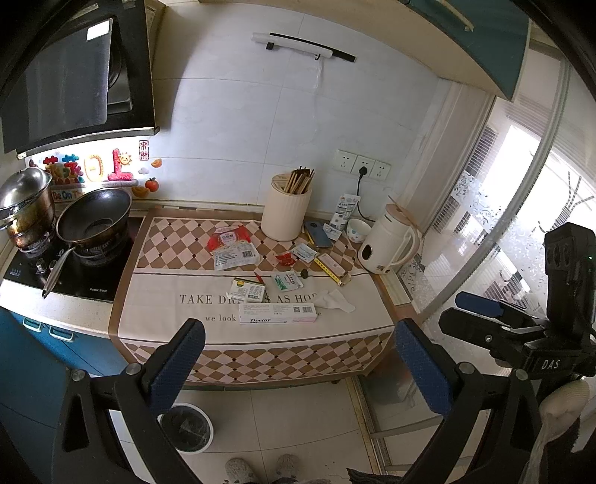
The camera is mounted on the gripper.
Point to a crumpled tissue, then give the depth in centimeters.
335,301, 69.8 centimetres
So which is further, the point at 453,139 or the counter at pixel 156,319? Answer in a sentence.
In terms of distance to the camera, between the point at 453,139 and the counter at pixel 156,319 the larger belongs to the point at 453,139.
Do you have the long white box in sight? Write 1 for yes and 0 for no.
1
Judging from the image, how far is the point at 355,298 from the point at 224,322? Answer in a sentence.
The actual distance between the point at 355,298 and the point at 224,322 is close to 42.2 centimetres.
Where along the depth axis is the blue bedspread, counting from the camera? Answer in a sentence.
I don't see the blue bedspread anywhere in the frame.
